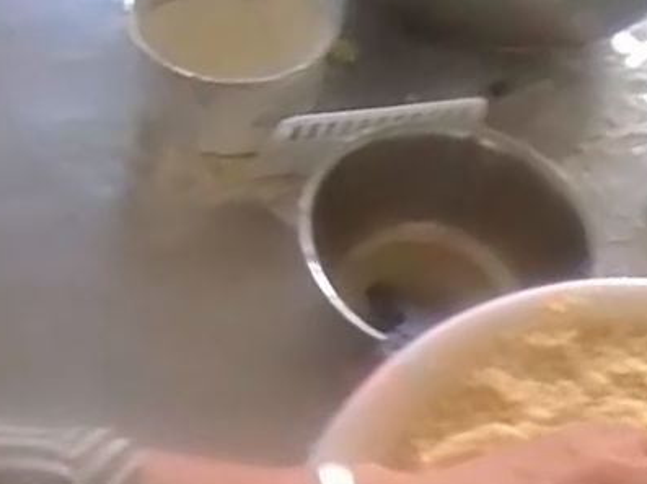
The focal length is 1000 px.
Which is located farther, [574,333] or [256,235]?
[256,235]

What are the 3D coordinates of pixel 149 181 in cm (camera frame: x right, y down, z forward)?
(-12.6, -4.4, 71.5)

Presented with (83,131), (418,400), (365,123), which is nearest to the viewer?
(418,400)

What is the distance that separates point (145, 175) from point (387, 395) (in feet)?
1.02

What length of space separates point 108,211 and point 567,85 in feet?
1.24

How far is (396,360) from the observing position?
0.48 m

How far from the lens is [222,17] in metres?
0.76

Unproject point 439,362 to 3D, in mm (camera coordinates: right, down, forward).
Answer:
(56, 57, 491)

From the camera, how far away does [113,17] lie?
797mm

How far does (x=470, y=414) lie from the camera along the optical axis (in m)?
0.48

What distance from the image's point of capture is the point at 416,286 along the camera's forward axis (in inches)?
27.49

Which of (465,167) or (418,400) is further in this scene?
(465,167)

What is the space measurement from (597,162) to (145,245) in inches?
13.40

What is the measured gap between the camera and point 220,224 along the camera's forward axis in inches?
27.64

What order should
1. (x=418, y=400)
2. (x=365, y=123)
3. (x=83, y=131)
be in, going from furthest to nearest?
(x=83, y=131), (x=365, y=123), (x=418, y=400)

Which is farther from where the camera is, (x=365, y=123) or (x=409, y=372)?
(x=365, y=123)

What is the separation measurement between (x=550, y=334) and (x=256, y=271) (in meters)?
0.24

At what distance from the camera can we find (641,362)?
50.3 centimetres

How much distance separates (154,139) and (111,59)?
9.1cm

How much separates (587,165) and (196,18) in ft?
1.04

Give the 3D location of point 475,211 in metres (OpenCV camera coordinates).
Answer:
(0.102, -0.021, 0.677)

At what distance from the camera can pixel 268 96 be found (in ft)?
2.24

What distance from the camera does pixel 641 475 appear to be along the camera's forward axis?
0.36m
